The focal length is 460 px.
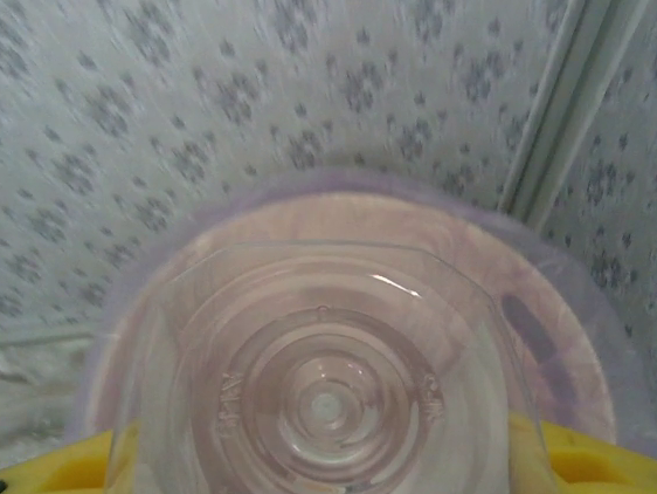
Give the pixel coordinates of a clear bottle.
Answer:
(326, 398)

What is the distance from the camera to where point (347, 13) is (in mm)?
378

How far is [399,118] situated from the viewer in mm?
459

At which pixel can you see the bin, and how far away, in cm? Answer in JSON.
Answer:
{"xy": [560, 363], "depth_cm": 24.4}

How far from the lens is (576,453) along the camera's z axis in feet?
0.24

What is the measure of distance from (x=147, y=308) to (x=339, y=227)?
0.13m

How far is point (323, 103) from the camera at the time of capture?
0.43 meters

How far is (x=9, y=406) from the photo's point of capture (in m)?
0.53

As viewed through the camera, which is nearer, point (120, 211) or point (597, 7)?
point (597, 7)

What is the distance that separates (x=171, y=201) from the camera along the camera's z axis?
1.637 ft

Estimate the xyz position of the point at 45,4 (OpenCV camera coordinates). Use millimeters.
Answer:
(-213, -182, 344)

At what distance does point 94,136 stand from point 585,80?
0.46 m

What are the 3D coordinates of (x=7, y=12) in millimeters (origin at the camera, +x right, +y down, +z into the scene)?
(-242, -177, 345)

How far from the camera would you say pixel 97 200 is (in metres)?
0.48

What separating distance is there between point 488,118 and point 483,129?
0.01 meters

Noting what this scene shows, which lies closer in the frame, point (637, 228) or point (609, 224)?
point (637, 228)

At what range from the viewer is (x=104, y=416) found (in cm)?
22.4

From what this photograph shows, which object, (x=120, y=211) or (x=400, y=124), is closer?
(x=400, y=124)

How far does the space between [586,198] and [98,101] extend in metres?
0.47
